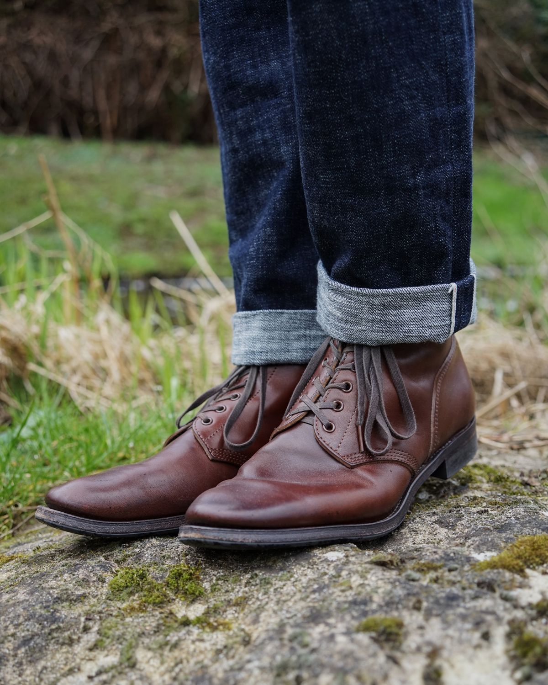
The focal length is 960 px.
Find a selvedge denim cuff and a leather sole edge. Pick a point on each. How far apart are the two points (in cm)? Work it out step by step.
Selvedge denim cuff: at (395, 310), depth ≈ 90.5 cm
Leather sole edge: at (343, 531), depth ≈ 86.8 cm
Gap across the image ≈ 20.7 cm
Depth gap = 90.5 − 86.8 = 3.7 cm
Distance = √(gap across the image² + depth gap²) = √(20.7² + 3.7²) = 21.0 cm
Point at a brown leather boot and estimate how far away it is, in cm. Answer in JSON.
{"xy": [347, 451], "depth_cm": 90.7}
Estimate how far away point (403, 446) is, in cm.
93.1
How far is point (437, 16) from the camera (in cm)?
83.4
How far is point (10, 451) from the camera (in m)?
1.204
